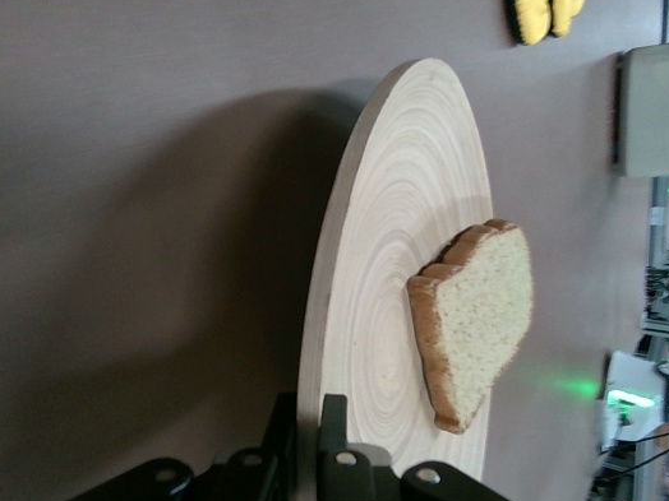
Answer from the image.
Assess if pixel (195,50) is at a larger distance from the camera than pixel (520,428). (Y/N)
N
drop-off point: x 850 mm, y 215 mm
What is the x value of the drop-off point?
850 mm
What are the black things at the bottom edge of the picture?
They look like the black jaws of a gripper.
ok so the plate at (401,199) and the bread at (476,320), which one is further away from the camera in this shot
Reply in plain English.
I think the bread.
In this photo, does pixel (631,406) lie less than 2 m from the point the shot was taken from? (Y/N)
Y
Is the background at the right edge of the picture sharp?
No, the background there looks somewhat blurry.
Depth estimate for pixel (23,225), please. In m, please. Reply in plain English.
It's about 0.155 m away.
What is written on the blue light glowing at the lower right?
The light glowing there is green, not blue, and no writing can be made out on it.
